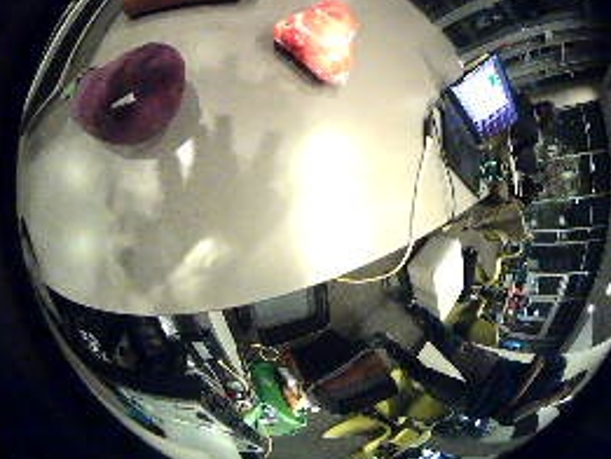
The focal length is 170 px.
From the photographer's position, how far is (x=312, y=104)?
0.622 ft

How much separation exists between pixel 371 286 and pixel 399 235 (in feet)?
3.252

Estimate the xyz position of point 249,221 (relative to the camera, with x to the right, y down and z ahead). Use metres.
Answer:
(-0.059, -0.007, 0.185)

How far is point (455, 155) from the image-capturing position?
34.3 centimetres

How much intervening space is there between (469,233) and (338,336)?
2.413 m

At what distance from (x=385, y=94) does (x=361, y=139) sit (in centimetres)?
12.7

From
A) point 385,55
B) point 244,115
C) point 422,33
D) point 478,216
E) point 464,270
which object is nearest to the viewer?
point 244,115

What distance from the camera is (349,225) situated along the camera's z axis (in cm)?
23.7

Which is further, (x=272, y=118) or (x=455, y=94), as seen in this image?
(x=455, y=94)

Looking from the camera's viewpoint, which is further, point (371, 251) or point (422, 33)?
point (422, 33)

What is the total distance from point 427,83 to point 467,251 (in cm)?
256.2

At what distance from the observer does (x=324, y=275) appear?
0.752 ft

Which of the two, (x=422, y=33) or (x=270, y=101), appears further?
(x=422, y=33)

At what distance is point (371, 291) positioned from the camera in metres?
1.158

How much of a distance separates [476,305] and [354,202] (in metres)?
2.715

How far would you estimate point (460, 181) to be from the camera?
0.395m

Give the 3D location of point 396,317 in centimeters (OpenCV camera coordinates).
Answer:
(72.2, 78.3, 132.7)

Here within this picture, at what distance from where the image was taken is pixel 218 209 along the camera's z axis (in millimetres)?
171

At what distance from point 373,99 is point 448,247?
1334mm

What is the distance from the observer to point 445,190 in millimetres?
352

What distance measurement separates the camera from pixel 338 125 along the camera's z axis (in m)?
0.209

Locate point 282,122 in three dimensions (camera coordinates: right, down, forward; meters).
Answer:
(-0.031, -0.121, 0.180)

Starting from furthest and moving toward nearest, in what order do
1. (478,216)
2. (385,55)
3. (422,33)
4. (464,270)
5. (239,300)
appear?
(464,270) > (478,216) > (422,33) > (385,55) > (239,300)
